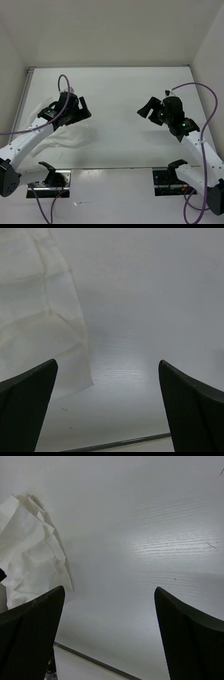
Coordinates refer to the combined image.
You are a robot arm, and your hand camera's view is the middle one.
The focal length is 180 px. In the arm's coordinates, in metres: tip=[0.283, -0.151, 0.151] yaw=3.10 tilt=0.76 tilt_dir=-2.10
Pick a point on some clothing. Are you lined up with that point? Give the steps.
Clothing: pixel (16, 316)
Going straight down, the gripper lands at: (72, 333)
Offset right in the image: about -0.074 m
Offset up in the image: about 0.027 m
Image right, in the arm's axes = (cos(yaw), sin(yaw)) = (cos(3.10), sin(3.10)) = (-0.999, 0.042)
Image up, in the arm's axes = (-sin(yaw), cos(yaw)) = (-0.042, -0.999)
Move = offset right * image right + offset up * image up = -0.074 * (-0.999, 0.042) + 0.027 * (-0.042, -0.999) = (0.073, -0.030) m
Target = tip + move = (0.283, -0.151) + (0.073, -0.030) = (0.356, -0.181) m
Distance to move = sqrt(0.073^2 + (-0.030)^2) = 0.079 m
Lined up (within 0.02 m)? 0.079 >= 0.02, so no
